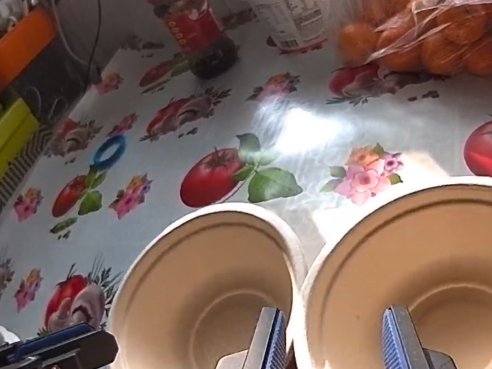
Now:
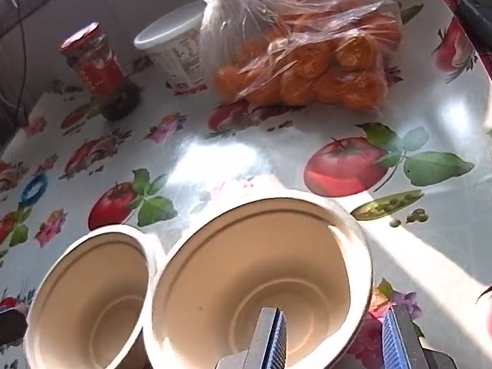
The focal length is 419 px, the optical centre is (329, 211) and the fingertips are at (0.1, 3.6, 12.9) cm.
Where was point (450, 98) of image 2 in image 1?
out of view
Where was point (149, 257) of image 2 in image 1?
[291, 248]
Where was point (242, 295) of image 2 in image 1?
[406, 301]
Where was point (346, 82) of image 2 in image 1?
out of view
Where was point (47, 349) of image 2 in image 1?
[135, 353]
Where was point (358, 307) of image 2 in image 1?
out of view
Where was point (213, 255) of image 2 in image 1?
[378, 251]
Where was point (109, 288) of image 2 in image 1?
[217, 279]
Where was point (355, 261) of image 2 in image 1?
out of view
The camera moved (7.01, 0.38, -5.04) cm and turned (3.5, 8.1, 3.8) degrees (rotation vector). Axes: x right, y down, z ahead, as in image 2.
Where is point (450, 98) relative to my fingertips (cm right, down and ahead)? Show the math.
In image 1: out of view, so can't triangulate
Depth by eye ≈ 33.5 cm
Right of the camera ≈ 10.2 cm
Down from the camera ≈ -9.6 cm
From the fingertips = (right, down, depth) - fingertips = (10.2, -9.6, 33.5) - (0.1, 3.6, 12.9) = (10.1, -13.2, 20.6) cm
Between the fingers? no
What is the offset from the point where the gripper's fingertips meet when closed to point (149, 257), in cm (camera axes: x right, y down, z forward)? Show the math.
In image 1: (291, 248)
Lens distortion: too large to triangulate
Depth by eye ≈ 25.0 cm
Right of the camera ≈ -11.5 cm
Down from the camera ≈ 3.0 cm
From the fingertips = (right, down, depth) - fingertips = (-11.5, 3.0, 25.0) - (0.1, 3.6, 12.9) = (-11.6, -0.6, 12.1) cm
Between the fingers? no
